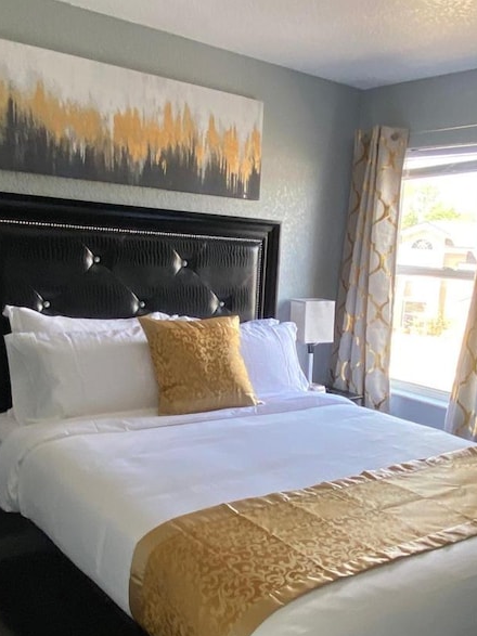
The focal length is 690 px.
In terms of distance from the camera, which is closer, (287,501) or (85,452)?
(287,501)

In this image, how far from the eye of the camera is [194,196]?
3540 mm

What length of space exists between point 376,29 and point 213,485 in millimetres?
2166

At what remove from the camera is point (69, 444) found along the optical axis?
7.66 ft

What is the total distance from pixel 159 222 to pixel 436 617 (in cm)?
228

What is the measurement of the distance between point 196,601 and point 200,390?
136 cm

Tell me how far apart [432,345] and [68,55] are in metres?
2.43

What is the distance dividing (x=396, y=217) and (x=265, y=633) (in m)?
2.97

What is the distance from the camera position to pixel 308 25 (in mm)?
3095

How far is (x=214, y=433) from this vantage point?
256 cm

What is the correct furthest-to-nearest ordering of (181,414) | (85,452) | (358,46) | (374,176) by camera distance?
1. (374,176)
2. (358,46)
3. (181,414)
4. (85,452)

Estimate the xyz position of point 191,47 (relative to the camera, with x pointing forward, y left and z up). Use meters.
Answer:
(3.45, 0.22, 1.29)

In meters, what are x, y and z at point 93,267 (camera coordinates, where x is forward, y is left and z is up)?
(3.12, 0.64, 0.22)

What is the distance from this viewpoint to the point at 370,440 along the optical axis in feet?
8.52

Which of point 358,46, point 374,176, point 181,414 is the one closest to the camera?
point 181,414

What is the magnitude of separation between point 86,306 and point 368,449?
1.40 m

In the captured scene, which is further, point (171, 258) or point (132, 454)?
point (171, 258)

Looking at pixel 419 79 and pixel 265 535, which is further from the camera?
pixel 419 79

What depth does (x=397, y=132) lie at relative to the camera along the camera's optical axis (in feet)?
12.8

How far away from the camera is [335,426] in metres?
2.77

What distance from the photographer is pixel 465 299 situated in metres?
3.79

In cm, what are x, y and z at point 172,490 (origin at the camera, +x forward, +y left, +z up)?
(197, 19, -50)

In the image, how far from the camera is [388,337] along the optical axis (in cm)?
393
